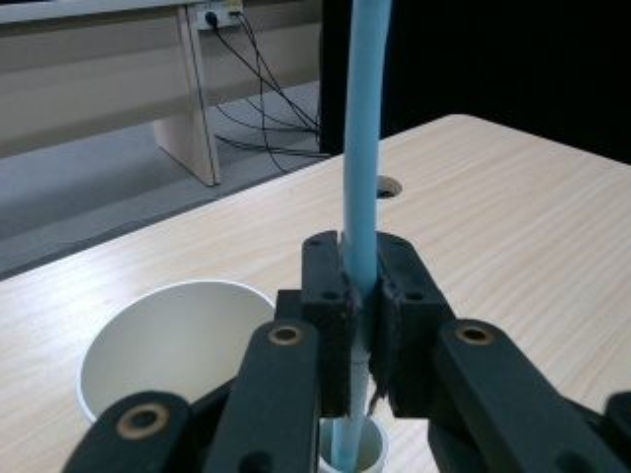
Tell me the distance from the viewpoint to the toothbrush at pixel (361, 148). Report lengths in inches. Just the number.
3.3

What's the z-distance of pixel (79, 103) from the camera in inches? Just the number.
52.9

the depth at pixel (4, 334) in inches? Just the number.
11.3

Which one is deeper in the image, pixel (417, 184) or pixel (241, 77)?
pixel (241, 77)

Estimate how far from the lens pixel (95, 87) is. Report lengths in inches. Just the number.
53.2

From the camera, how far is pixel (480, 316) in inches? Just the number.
11.7

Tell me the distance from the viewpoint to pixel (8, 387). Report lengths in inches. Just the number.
9.9

